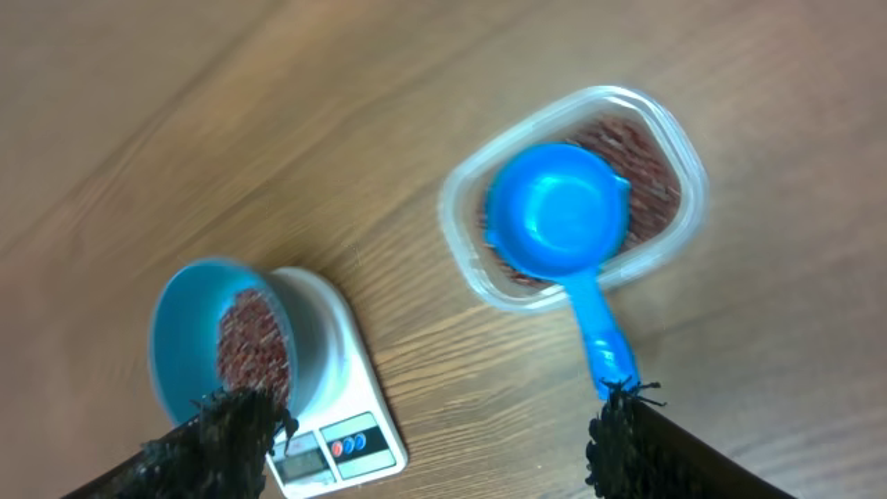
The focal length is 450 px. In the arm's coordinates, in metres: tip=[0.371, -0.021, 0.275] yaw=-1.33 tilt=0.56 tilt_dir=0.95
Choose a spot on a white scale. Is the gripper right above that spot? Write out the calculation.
White scale: pixel (347, 451)
Spot straight below the gripper: (565, 296)
Gap right in the image ≈ -0.204 m
Gap up in the image ≈ -0.164 m
Image right, in the arm's axes = (cos(yaw), sin(yaw)) = (cos(-1.33), sin(-1.33)) = (0.238, -0.971)
Image up, in the arm's axes = (-sin(yaw), cos(yaw)) = (0.971, 0.238)
Move = gap right × image right + gap up × image up = -0.204 × (0.238, -0.971) + (-0.164) × (0.971, 0.238) = (-0.208, 0.159) m
Target = tip + move = (0.371, -0.021) + (-0.208, 0.159) = (0.163, 0.138) m
Distance to move = √((-0.208)² + 0.159²) = 0.262 m
Lined up (within 0.02 m)? 0.262 ≥ 0.02, so no
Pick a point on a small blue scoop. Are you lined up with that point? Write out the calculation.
Small blue scoop: pixel (559, 194)
Spot straight below the gripper: (565, 296)
Gap right in the image ≈ -0.010 m
Gap up in the image ≈ 0.069 m
Image right, in the arm's axes = (cos(yaw), sin(yaw)) = (cos(-1.33), sin(-1.33)) = (0.238, -0.971)
Image up, in the arm's axes = (-sin(yaw), cos(yaw)) = (0.971, 0.238)
Move = gap right × image right + gap up × image up = -0.010 × (0.238, -0.971) + 0.069 × (0.971, 0.238) = (0.065, 0.026) m
Target = tip + move = (0.371, -0.021) + (0.065, 0.026) = (0.436, 0.005) m
Distance to move = √(0.065² + 0.026²) = 0.070 m
Lined up (within 0.02 m)? 0.070 ≥ 0.02, so no
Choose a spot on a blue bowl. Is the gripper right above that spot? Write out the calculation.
Blue bowl: pixel (196, 300)
Spot straight below the gripper: (565, 296)
Gap right in the image ≈ -0.335 m
Gap up in the image ≈ -0.022 m
Image right, in the arm's axes = (cos(yaw), sin(yaw)) = (cos(-1.33), sin(-1.33)) = (0.238, -0.971)
Image up, in the arm's axes = (-sin(yaw), cos(yaw)) = (0.971, 0.238)
Move = gap right × image right + gap up × image up = -0.335 × (0.238, -0.971) + (-0.022) × (0.971, 0.238) = (-0.101, 0.320) m
Target = tip + move = (0.371, -0.021) + (-0.101, 0.320) = (0.270, 0.299) m
Distance to move = √((-0.101)² + 0.320²) = 0.336 m
Lined up (within 0.02 m)? 0.336 ≥ 0.02, so no
